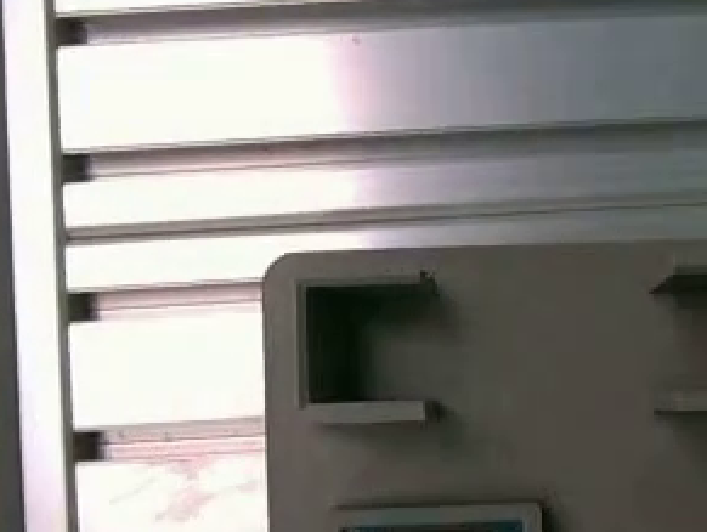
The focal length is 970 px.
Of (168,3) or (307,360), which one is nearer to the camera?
(307,360)

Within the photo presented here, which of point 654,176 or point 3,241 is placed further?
point 3,241

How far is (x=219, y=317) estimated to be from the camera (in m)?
0.286

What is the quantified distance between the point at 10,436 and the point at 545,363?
0.155 meters

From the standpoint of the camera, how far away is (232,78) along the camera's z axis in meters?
0.294

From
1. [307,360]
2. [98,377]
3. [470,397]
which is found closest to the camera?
[307,360]

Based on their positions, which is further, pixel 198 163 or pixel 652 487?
pixel 198 163

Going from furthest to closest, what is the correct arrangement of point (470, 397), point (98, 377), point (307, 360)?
1. point (98, 377)
2. point (470, 397)
3. point (307, 360)

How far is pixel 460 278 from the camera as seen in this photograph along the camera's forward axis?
271 mm

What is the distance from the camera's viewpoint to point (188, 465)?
28.2cm

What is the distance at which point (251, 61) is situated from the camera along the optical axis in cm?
29.4

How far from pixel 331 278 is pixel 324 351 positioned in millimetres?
21

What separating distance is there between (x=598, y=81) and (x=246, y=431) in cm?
14.3

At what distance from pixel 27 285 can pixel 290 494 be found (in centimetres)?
9.8

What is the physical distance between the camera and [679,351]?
25.8 cm

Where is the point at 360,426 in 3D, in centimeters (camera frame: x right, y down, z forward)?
(0.2, 4.5, 27.0)

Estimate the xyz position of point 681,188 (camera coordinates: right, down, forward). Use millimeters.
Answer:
(95, -23, 271)

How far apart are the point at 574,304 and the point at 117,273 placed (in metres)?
0.132

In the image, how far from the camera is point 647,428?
0.841ft

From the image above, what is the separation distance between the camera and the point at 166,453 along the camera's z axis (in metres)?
0.284

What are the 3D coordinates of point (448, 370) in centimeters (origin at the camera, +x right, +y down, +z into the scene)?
(2.7, 2.9, 26.8)

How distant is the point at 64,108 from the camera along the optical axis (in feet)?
0.987

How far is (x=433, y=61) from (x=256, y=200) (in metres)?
0.065
